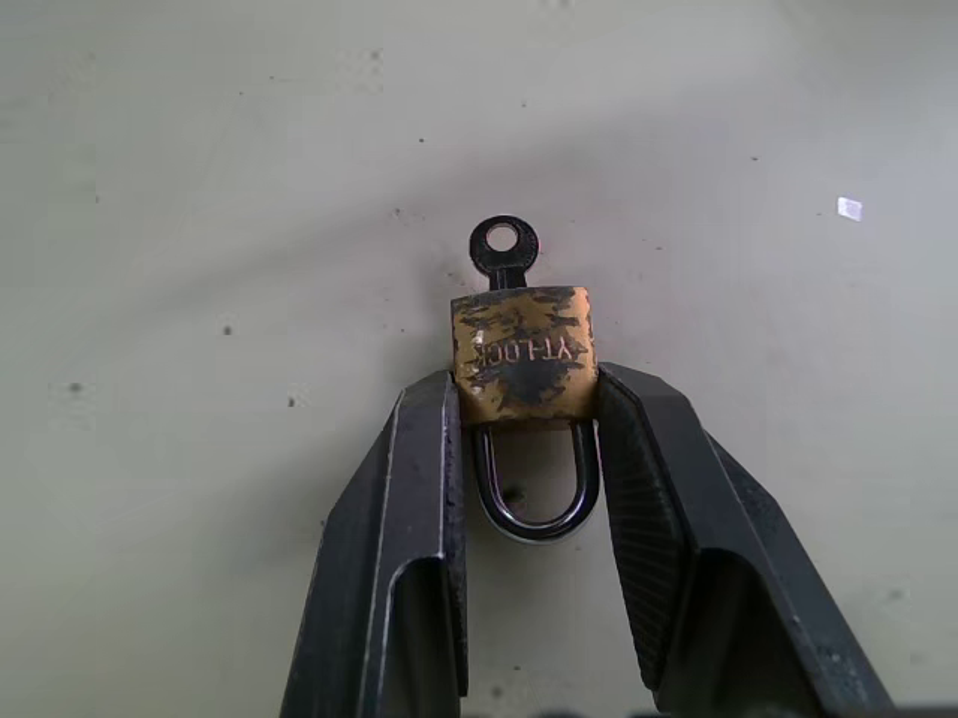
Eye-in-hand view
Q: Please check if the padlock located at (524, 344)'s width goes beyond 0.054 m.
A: no
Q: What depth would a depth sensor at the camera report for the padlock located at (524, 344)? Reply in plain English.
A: I'd estimate 0.095 m.
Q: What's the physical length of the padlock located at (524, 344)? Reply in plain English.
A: Probably 0.054 m.
